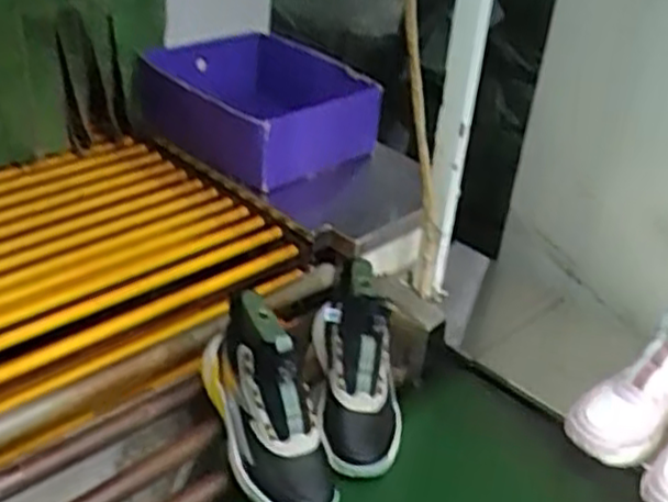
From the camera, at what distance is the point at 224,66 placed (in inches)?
54.47

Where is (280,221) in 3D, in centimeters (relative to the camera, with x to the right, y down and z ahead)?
(-7.7, -4.3, 120.1)

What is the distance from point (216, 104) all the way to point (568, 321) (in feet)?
1.93

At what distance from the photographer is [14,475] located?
84.6 centimetres

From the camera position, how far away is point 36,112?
4.020 ft

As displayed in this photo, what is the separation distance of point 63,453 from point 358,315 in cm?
35.7

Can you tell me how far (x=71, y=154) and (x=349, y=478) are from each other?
2.234ft

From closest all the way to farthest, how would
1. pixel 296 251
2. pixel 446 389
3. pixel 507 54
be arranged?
pixel 446 389 < pixel 296 251 < pixel 507 54

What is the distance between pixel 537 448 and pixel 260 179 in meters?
0.54

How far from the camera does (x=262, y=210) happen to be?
3.973ft

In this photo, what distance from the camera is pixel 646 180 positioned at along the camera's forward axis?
1.24m

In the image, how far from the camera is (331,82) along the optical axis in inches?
51.28

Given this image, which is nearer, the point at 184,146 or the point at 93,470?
the point at 93,470

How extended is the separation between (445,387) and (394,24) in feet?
4.91

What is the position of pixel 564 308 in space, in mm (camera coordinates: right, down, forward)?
(335, 83, 1189)

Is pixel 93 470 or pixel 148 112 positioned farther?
pixel 148 112

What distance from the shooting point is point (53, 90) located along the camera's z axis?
4.053ft

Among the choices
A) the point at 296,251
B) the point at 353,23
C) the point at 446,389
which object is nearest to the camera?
the point at 446,389

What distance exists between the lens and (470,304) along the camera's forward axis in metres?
1.20

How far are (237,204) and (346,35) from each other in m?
1.43

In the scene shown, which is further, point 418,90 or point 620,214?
point 620,214

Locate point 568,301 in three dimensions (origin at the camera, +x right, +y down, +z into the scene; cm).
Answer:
(34.5, 7.4, 120.3)

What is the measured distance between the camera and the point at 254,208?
1.22m
